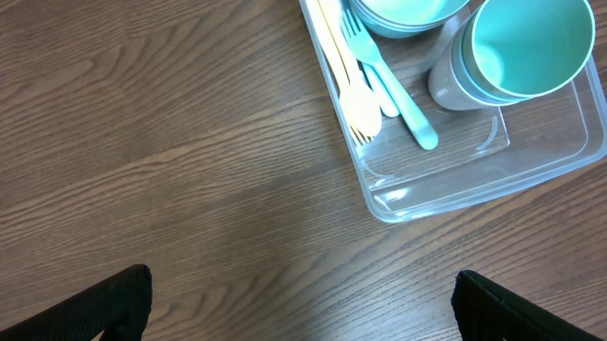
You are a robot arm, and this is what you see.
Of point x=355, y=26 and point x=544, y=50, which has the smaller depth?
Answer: Pretty sure it's point x=544, y=50.
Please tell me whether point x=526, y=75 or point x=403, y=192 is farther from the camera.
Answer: Point x=403, y=192 is the farther one.
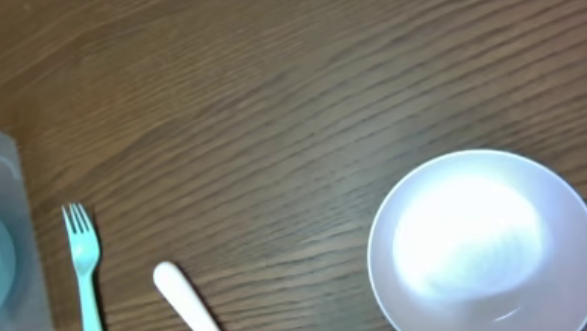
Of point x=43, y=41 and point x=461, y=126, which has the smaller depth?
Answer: Pretty sure it's point x=461, y=126.
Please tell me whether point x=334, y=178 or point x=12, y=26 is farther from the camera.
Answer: Point x=12, y=26 is the farther one.
